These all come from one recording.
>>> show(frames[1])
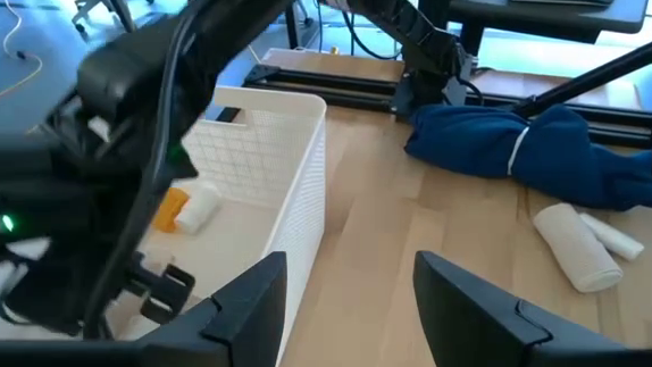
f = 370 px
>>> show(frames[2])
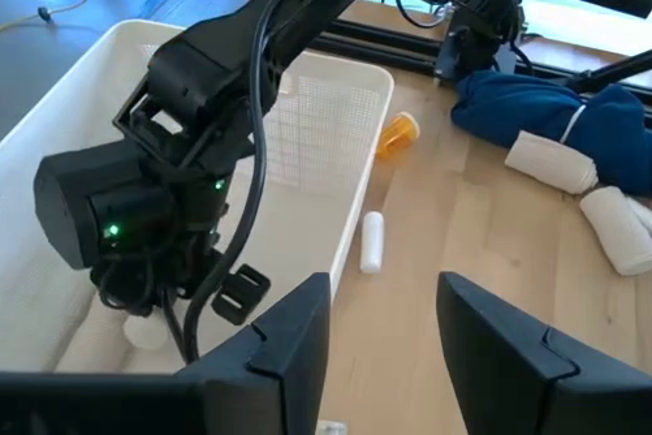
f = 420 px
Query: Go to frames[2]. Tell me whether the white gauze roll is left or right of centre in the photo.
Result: right
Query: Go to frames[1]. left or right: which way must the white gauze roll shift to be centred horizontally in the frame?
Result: left
